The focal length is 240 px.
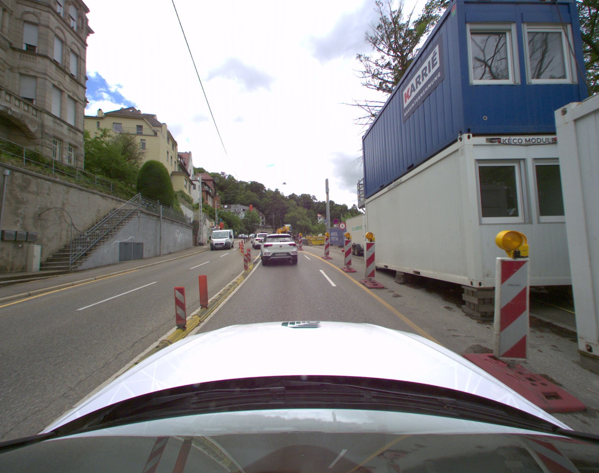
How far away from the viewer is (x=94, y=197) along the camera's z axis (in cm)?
1356

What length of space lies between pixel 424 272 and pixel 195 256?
1757cm

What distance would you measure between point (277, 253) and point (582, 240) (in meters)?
9.30

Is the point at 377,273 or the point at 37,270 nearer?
the point at 377,273

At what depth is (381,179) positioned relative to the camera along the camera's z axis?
849 cm

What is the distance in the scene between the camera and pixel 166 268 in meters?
12.1

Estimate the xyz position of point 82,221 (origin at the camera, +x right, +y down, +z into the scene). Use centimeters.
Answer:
(-1185, -79, 1284)

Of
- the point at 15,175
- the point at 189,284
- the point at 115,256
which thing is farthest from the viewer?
the point at 115,256

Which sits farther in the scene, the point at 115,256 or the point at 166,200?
the point at 166,200

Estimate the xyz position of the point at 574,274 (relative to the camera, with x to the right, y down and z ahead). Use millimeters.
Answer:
(3178, 434, 2776)

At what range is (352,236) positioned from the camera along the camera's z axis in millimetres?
16126

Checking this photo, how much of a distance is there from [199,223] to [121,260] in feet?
59.8

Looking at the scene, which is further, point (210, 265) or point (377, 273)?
point (210, 265)

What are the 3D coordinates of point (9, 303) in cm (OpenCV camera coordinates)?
(-783, 177, 638)

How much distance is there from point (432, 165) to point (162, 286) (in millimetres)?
8262

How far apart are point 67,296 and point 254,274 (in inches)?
213

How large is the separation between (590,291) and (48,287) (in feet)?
40.6

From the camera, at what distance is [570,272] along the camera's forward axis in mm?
2795

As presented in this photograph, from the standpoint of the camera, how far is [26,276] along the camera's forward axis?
860cm

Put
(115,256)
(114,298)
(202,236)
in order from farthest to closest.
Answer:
(202,236)
(115,256)
(114,298)

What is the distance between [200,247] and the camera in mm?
28916

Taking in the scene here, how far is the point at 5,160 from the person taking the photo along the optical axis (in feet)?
30.6

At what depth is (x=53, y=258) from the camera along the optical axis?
440 inches
